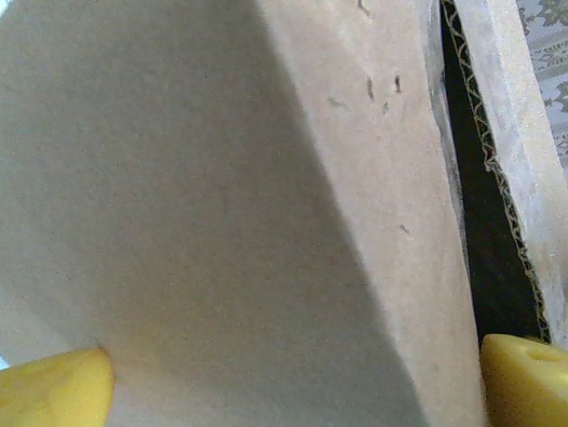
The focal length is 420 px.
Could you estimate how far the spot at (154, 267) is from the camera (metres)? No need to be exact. Around 0.07 metres.
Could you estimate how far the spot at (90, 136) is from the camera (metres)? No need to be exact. Around 0.06 metres.
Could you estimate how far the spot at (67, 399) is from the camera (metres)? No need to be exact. Around 0.08 metres.
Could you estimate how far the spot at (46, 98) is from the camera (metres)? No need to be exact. Around 0.06 metres.
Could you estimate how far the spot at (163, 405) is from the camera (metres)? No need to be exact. Around 0.09 metres.
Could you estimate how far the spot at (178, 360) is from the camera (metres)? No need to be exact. Around 0.08 metres.
